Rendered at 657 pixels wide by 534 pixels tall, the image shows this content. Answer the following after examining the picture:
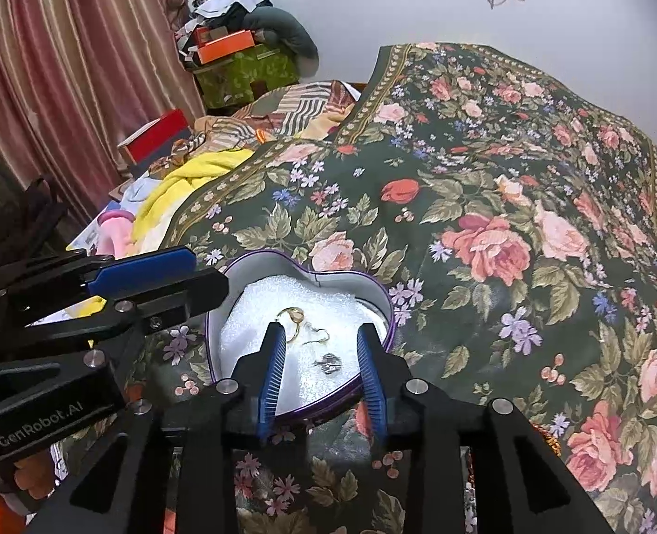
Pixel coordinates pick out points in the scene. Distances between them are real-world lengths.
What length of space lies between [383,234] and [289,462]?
0.150m

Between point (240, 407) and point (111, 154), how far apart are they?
1728 millimetres

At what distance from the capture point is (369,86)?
48.3cm

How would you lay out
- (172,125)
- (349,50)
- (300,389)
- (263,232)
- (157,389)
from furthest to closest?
(349,50) > (172,125) > (263,232) > (157,389) > (300,389)

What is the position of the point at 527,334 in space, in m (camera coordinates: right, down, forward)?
(0.110, 0.038, 0.128)

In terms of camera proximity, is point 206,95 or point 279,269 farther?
point 206,95

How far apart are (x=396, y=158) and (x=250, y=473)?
0.827 ft

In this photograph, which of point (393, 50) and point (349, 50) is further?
point (349, 50)

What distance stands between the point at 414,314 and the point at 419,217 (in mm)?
65

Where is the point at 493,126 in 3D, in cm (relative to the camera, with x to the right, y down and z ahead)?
(28.5, -23.8, 39.2)

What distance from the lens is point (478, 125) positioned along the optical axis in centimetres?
40.6

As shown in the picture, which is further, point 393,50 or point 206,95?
point 206,95

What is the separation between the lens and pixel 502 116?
0.401 meters

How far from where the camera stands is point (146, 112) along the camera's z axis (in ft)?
4.042

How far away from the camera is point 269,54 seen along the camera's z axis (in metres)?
1.182

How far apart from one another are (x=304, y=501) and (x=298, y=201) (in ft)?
0.689

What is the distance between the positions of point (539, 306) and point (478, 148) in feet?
1.055

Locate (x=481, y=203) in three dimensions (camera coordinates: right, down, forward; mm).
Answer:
(110, -45, 181)

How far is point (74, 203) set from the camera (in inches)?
43.03

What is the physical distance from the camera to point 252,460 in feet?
0.397

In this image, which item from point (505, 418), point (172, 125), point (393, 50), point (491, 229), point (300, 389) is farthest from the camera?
point (172, 125)

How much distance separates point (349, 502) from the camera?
10.6 centimetres

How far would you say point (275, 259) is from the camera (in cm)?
16.8
